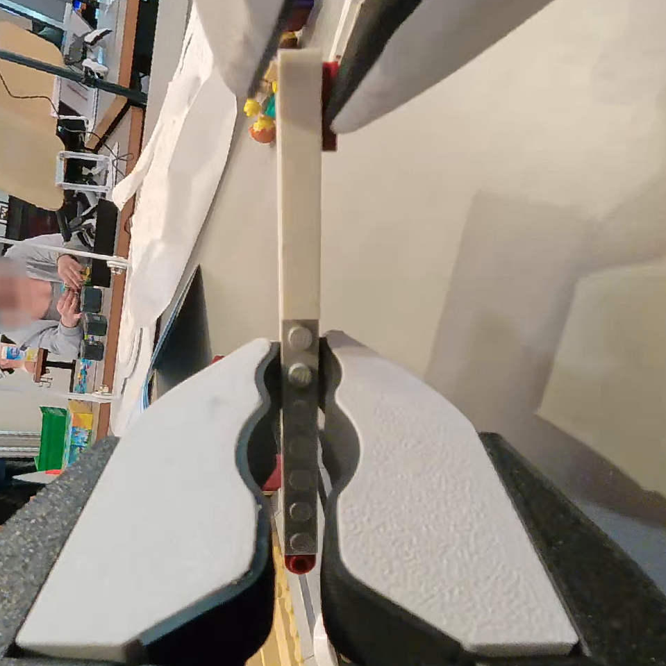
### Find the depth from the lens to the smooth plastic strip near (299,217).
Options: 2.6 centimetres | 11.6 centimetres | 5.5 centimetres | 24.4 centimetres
11.6 centimetres

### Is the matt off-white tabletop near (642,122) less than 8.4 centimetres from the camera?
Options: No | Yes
No

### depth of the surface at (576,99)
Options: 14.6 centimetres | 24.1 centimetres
14.6 centimetres

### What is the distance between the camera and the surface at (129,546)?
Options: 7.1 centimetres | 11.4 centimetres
7.1 centimetres

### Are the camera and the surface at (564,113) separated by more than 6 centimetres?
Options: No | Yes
Yes

